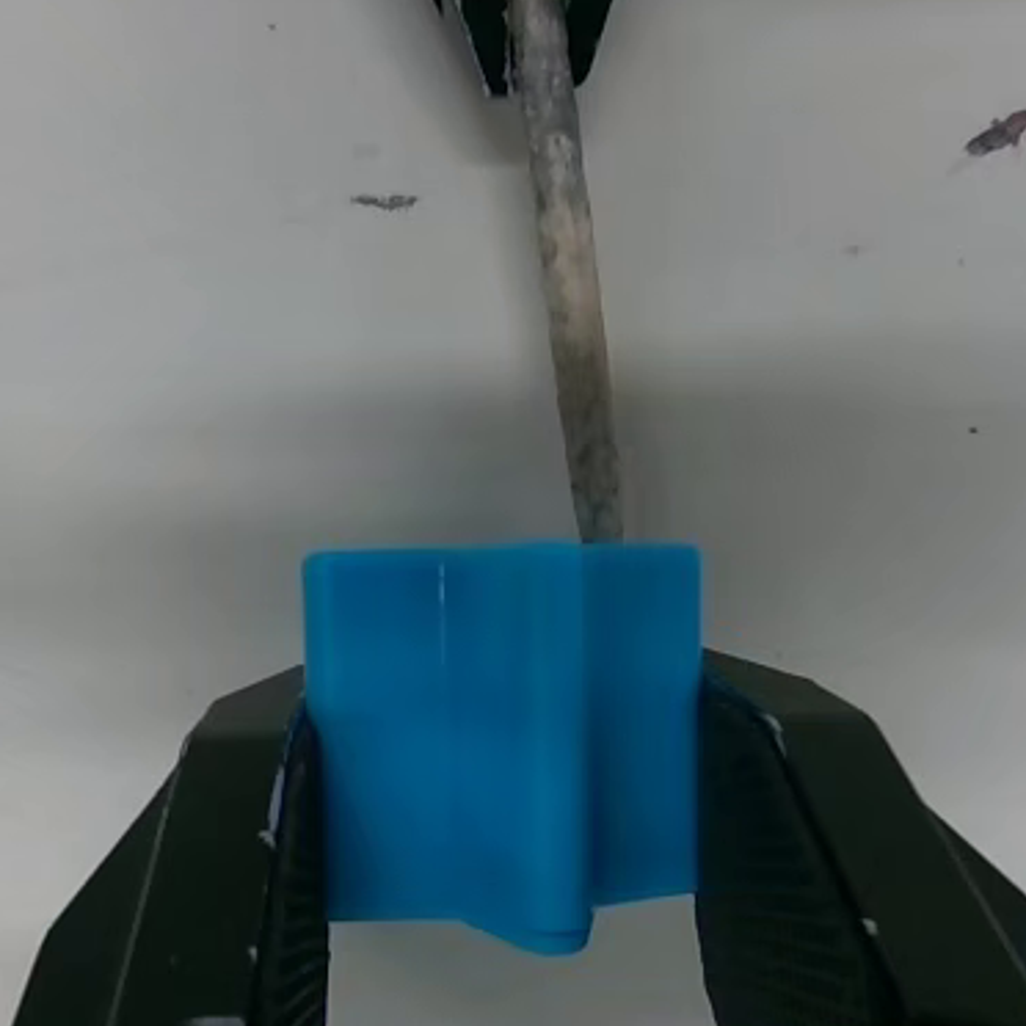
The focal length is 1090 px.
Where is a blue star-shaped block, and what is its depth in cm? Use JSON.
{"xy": [503, 759], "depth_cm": 7.8}
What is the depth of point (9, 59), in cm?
10.2
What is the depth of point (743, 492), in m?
0.105
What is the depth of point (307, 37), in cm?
10.3
